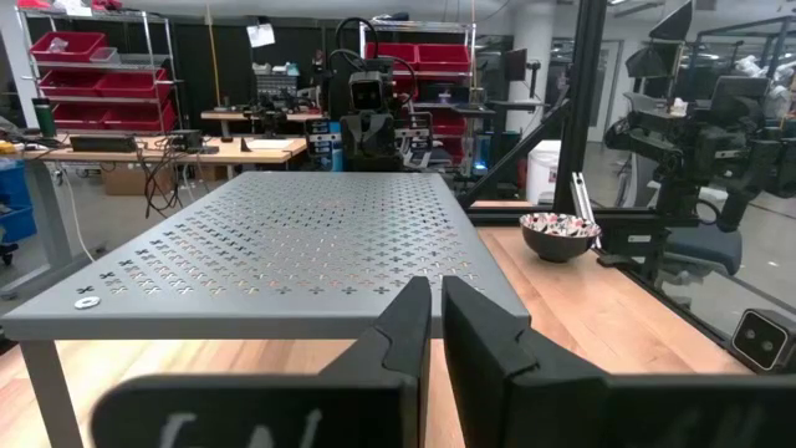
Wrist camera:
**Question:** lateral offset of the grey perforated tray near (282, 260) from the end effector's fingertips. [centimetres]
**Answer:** 7.9 cm to the left, approximately.

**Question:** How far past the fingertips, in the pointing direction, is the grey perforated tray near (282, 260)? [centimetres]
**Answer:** About 11.5 cm along the axis.

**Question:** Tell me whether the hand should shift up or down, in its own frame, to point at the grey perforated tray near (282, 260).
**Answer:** It's down in the gripper's frame.

